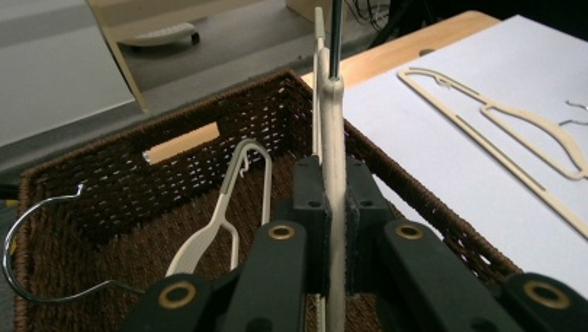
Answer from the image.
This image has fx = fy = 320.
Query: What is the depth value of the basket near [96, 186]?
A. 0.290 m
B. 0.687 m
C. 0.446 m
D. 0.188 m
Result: A
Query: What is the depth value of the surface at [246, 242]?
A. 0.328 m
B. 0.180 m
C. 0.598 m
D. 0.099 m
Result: A
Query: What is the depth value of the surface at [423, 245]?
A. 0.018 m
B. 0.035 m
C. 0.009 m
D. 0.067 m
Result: D
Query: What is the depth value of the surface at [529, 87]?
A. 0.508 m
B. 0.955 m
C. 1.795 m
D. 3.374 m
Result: A
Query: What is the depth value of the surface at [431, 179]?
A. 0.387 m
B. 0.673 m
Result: A
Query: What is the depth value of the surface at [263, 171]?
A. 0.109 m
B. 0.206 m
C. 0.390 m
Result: C
